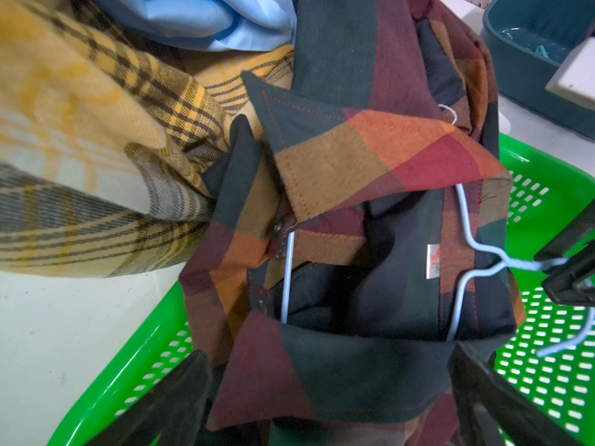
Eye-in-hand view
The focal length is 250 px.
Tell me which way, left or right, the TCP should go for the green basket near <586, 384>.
right
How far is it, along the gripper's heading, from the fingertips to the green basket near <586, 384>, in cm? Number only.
2.8
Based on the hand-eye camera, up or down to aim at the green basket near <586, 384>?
down
